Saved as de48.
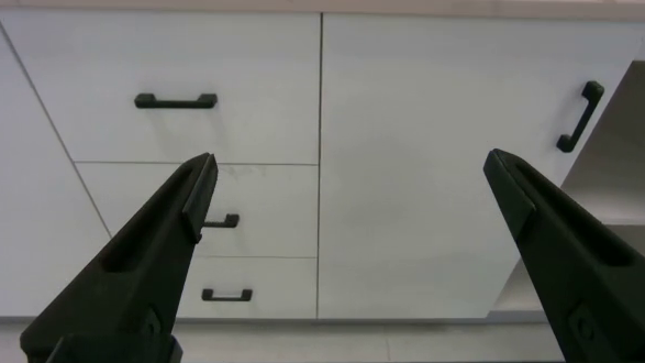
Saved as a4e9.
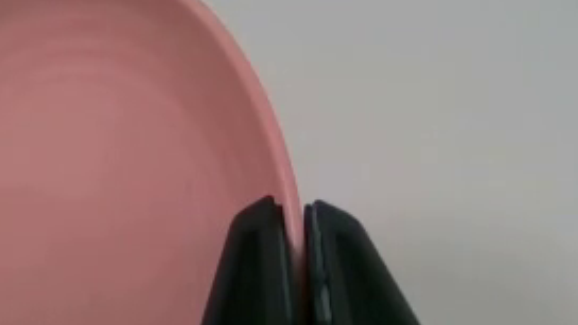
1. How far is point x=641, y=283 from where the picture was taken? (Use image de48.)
Around 7.4 centimetres.
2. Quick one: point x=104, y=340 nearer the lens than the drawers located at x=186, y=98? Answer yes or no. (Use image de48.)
Yes.
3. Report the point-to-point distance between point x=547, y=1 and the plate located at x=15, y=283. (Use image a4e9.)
Somewhere around 31.7 centimetres.
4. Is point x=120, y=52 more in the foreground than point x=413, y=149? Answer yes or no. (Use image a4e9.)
Yes.
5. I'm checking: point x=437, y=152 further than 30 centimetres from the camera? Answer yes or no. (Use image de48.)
Yes.
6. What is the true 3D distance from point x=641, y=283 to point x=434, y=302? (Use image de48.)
Approximately 76.1 centimetres.
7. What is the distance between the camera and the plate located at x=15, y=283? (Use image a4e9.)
Its depth is about 16.5 centimetres.
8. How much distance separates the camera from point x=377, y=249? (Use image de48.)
66.7 centimetres.
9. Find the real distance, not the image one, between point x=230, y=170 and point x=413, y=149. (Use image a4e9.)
21.5 centimetres or so.
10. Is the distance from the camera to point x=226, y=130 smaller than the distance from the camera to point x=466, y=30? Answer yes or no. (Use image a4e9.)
Yes.
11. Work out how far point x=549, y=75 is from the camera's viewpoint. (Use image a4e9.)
That's 35.6 centimetres.
